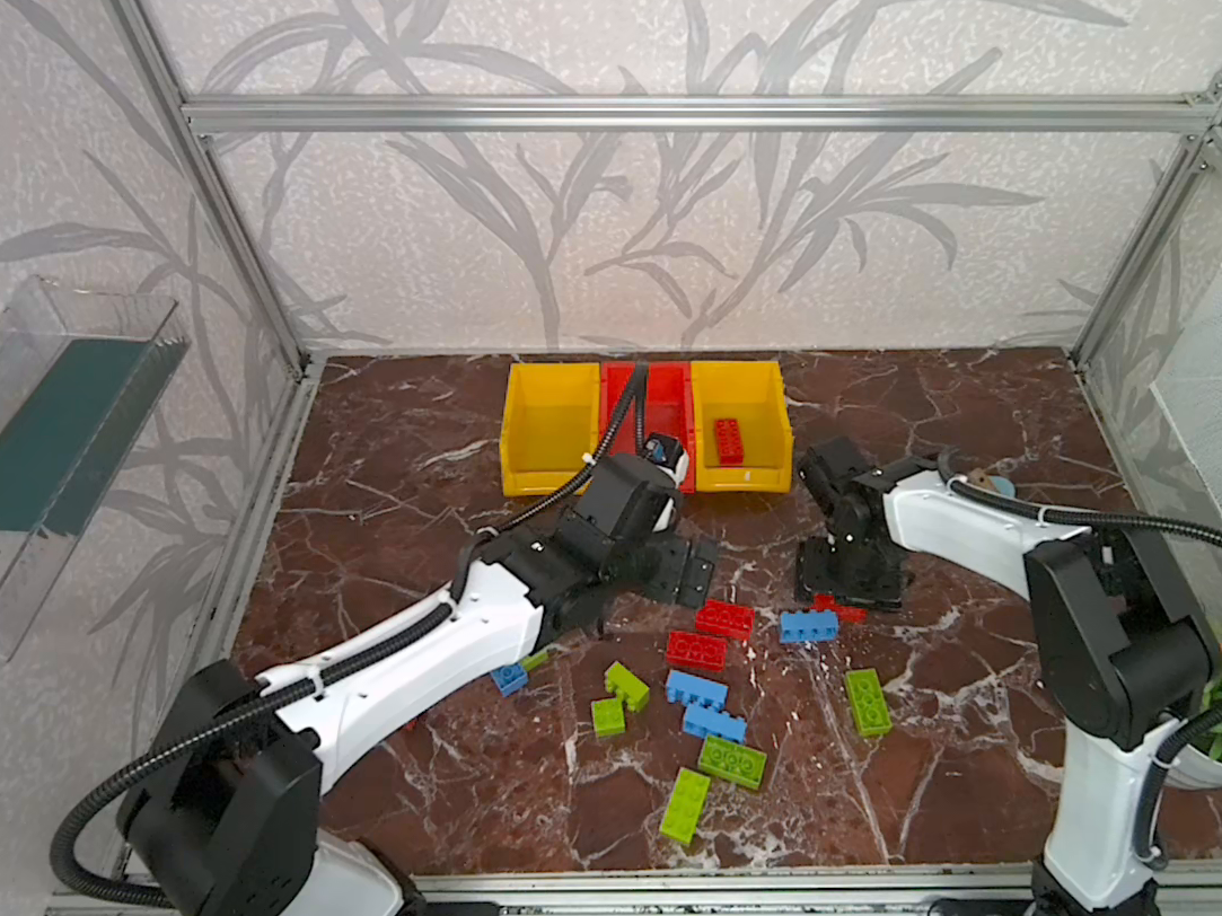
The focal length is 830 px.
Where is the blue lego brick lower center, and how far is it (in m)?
(709, 720), 0.863 m
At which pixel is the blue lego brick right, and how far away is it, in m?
(812, 625), 0.935 m
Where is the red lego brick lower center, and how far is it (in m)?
(704, 652), 0.918 m
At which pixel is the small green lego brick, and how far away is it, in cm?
(607, 718), 87.4 cm
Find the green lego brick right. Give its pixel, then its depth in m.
(870, 705), 0.883 m
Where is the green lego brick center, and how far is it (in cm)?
(618, 680), 88.9 cm
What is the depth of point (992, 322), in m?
1.244
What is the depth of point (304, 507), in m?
1.064
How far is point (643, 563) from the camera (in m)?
0.713
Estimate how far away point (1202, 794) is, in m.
0.846
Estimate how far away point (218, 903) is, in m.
0.418
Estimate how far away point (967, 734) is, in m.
0.877
